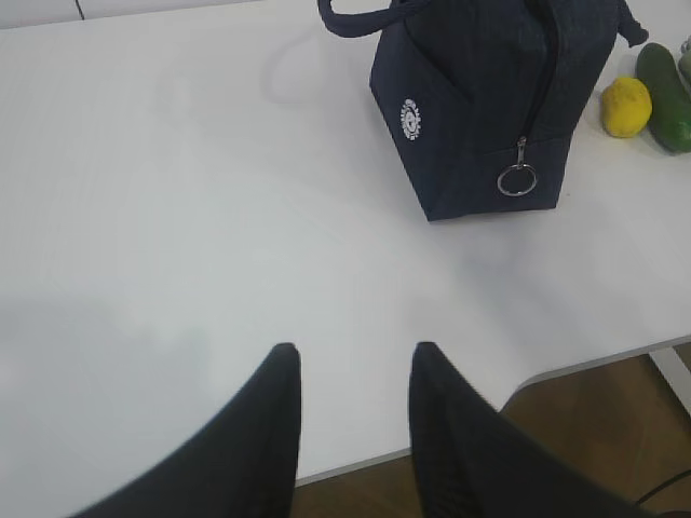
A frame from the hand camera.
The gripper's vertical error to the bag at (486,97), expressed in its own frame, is 1.6 in up.
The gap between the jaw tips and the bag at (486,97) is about 10.7 in.
